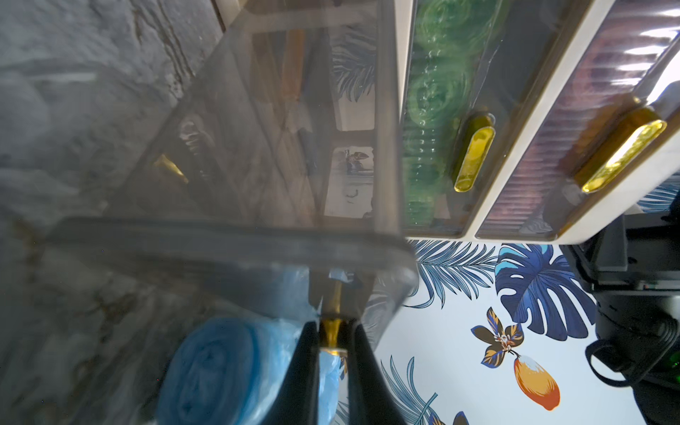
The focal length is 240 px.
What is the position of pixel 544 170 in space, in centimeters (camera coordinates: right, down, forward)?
(14.4, -2.0, 16.3)

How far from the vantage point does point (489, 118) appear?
0.143 m

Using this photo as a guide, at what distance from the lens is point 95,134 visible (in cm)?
6.2

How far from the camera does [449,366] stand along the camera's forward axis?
21.18 inches

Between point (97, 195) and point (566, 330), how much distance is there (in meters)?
0.783

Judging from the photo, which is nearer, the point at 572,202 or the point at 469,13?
the point at 469,13

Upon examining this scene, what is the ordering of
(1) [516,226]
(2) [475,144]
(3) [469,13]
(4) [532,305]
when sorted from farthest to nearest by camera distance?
(4) [532,305]
(1) [516,226]
(2) [475,144]
(3) [469,13]

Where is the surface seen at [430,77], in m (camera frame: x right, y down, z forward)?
(0.054, -0.066, 0.134)

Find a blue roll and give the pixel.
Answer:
[217, 368]

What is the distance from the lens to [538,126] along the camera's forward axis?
141 mm

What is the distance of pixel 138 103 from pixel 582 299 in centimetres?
81.8

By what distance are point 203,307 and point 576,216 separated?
264mm

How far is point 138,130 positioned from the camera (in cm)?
7.3

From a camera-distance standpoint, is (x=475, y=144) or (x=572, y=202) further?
(x=572, y=202)

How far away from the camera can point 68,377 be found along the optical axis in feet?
0.187

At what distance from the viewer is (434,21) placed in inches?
4.57

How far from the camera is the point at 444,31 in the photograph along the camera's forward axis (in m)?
0.118

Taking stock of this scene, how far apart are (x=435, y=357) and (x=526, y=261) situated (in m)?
0.322
